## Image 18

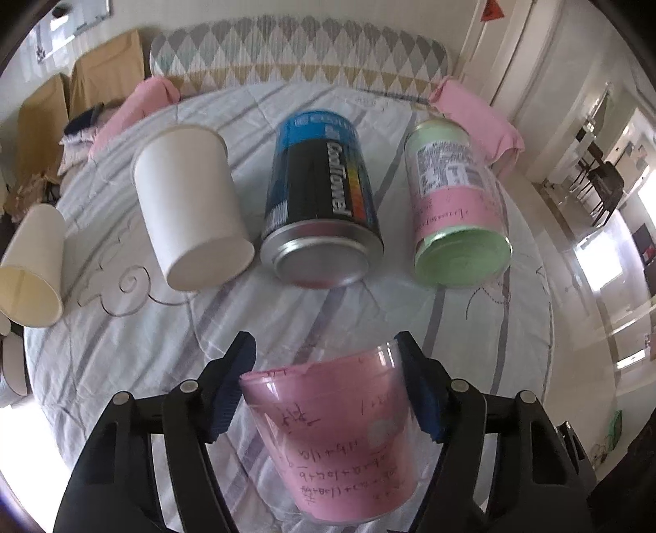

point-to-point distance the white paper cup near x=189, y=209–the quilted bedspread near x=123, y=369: 10.4 centimetres
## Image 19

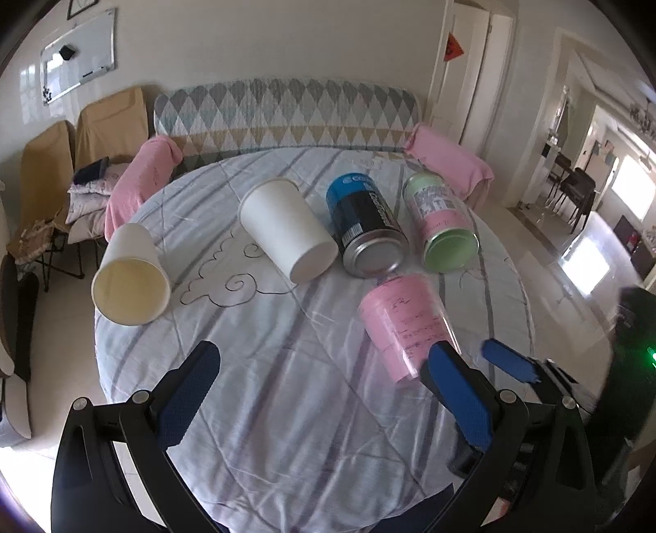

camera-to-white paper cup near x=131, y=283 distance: 16.3 centimetres
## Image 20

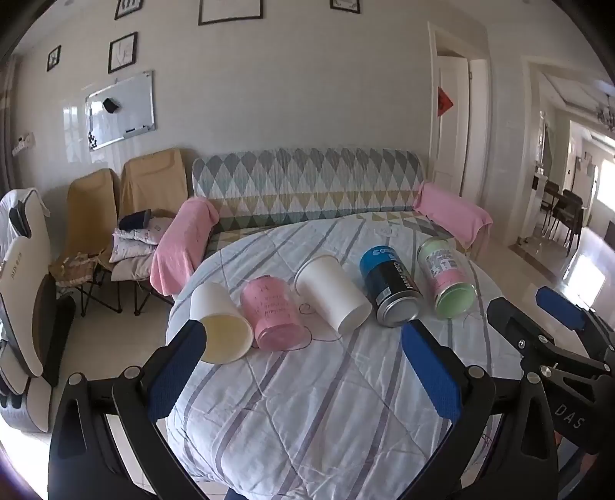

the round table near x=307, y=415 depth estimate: 18.3 centimetres
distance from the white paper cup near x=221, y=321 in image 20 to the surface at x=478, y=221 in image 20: 136.9 centimetres
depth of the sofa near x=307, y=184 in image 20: 135.5 centimetres
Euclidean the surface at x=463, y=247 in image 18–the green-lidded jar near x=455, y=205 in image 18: 2.3 centimetres
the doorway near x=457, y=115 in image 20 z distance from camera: 186.7 centimetres
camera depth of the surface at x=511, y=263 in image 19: 28.7 centimetres
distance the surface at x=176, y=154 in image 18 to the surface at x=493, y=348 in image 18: 23.2 centimetres
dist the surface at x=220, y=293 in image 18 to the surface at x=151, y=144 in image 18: 10.1 centimetres
